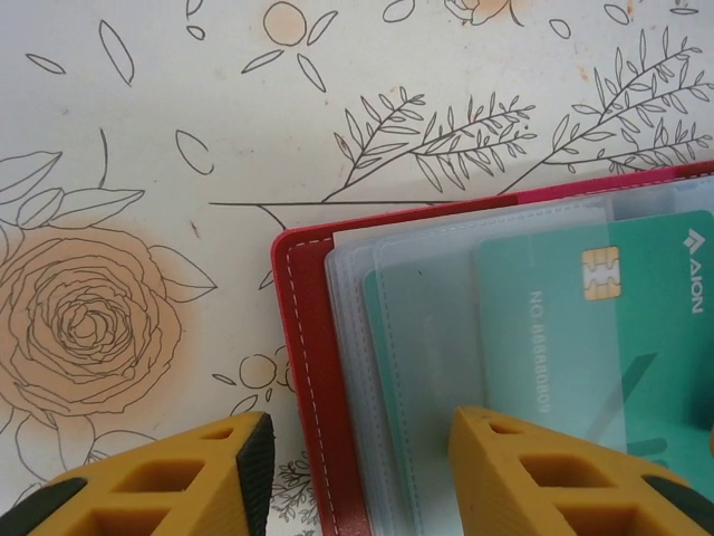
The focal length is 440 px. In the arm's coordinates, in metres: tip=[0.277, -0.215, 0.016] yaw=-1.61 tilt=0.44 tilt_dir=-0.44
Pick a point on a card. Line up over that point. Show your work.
Card: at (596, 318)
Where the gripper would land: (361, 431)
Error right in the picture: about 0.051 m
Error up in the picture: about 0.023 m
Picture right, in the arm's axes = (cos(yaw), sin(yaw)) = (cos(-1.61), sin(-1.61)) = (-0.039, -0.999)
Picture up, in the arm's axes = (-sin(yaw), cos(yaw)) = (0.999, -0.039)
Move = error right * picture right + error up * picture up = 0.051 * (-0.039, -0.999) + 0.023 * (0.999, -0.039) = (0.021, -0.052) m
New position = tip + move = (0.277, -0.215) + (0.021, -0.052) = (0.298, -0.267) m
Distance to move = sqrt(0.021^2 + (-0.052)^2) = 0.056 m
Lined up to begin with (within 0.02 m)? 0.056 >= 0.02, so no
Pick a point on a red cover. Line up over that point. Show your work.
Red cover: at (301, 250)
Where the gripper would land: (361, 431)
Error right in the picture: about -0.012 m
Error up in the picture: about 0.039 m
Picture right, in the arm's axes = (cos(yaw), sin(yaw)) = (cos(-1.61), sin(-1.61)) = (-0.039, -0.999)
Picture up, in the arm's axes = (-sin(yaw), cos(yaw)) = (0.999, -0.039)
Move = error right * picture right + error up * picture up = -0.012 * (-0.039, -0.999) + 0.039 * (0.999, -0.039) = (0.039, 0.010) m
New position = tip + move = (0.277, -0.215) + (0.039, 0.010) = (0.316, -0.205) m
Distance to move = sqrt(0.039^2 + 0.010^2) = 0.040 m
Lined up to begin with (within 0.02 m)? 0.040 >= 0.02, so no
